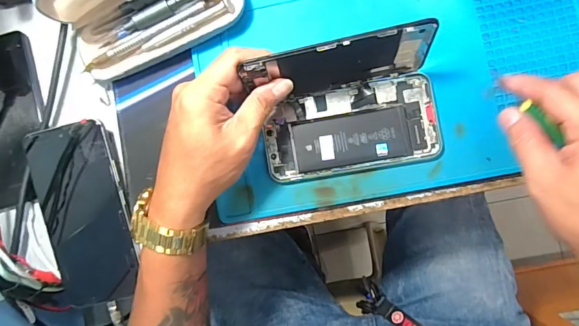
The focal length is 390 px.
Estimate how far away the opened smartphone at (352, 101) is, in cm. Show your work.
Edge pixels: (239, 72), (438, 29)
Real span parallel to the image plane: about 16.1 cm
Span in pixels = sqrt((438 - 239)^2 + (72 - 29)^2) = 204 px
Depth = focal length * real span / span in pixels = 390 * 16.1 / 204 = 30.8 cm
